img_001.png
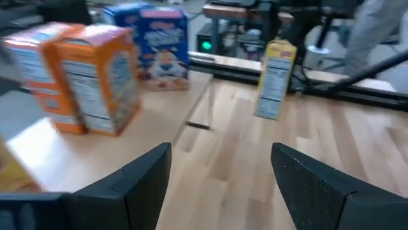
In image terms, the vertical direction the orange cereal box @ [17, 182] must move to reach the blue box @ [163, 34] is up.
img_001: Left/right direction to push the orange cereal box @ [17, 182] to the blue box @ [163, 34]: right.
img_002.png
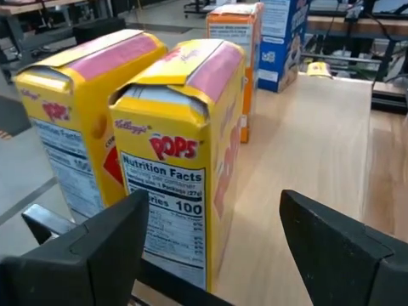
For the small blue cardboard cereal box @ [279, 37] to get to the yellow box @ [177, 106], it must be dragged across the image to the left.
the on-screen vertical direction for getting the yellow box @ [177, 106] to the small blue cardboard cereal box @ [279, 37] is up
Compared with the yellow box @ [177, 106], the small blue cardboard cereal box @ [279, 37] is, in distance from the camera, farther.
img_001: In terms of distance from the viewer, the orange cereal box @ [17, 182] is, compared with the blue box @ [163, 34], closer.
